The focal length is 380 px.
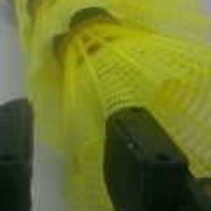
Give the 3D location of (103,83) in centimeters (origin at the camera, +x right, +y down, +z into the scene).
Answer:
(-0.1, -0.5, 9.5)

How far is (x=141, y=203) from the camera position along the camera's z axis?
7.4 cm

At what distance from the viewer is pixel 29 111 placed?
0.304 feet

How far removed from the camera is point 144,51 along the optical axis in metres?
0.098

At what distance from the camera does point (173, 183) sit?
73 millimetres

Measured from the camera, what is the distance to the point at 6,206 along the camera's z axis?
71mm

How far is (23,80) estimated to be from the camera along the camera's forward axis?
0.543 feet

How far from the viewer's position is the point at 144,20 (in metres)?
0.125

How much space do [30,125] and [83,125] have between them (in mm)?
13

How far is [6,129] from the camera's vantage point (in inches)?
3.29

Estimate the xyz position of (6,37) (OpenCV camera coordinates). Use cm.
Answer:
(-4.9, -3.3, 18.1)

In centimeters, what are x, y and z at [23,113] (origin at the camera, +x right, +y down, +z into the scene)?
(-2.0, 0.2, 9.0)

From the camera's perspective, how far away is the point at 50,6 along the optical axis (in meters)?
0.125
